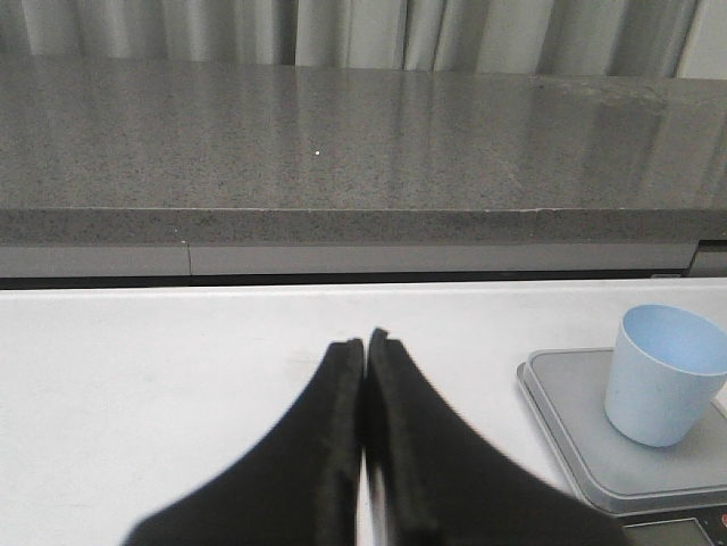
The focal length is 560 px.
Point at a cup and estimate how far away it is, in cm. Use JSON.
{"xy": [665, 373], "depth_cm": 36.5}
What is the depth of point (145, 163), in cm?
65.1
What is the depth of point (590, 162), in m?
0.740
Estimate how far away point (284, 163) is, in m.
0.675
